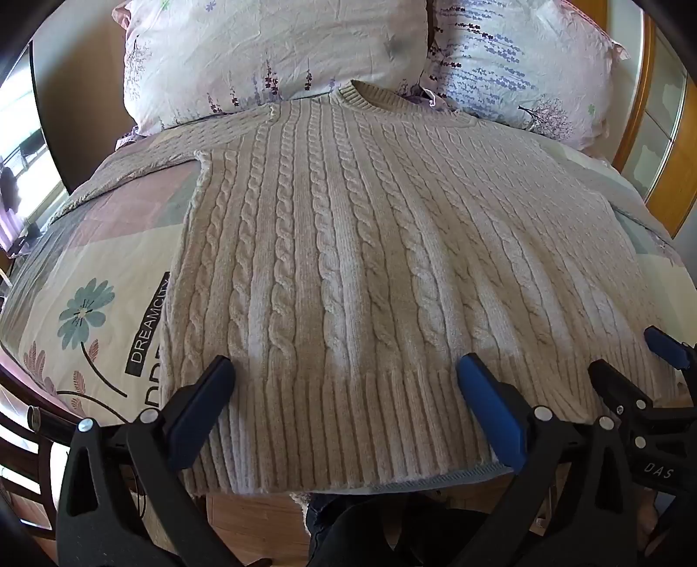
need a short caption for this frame Cable-knit sweater laid flat on a bed, seen from a gripper camera.
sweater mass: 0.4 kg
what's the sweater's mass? 0.4 kg
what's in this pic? A beige cable-knit sweater is spread out on a bed in front of two floral pillows, with black gripper jaws with blue pads along the bottom.
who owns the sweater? Can't tell from the photo.
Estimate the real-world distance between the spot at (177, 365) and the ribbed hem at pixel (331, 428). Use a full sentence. The distance from the spot at (177, 365) to the ribbed hem at pixel (331, 428) is 7.1 centimeters.
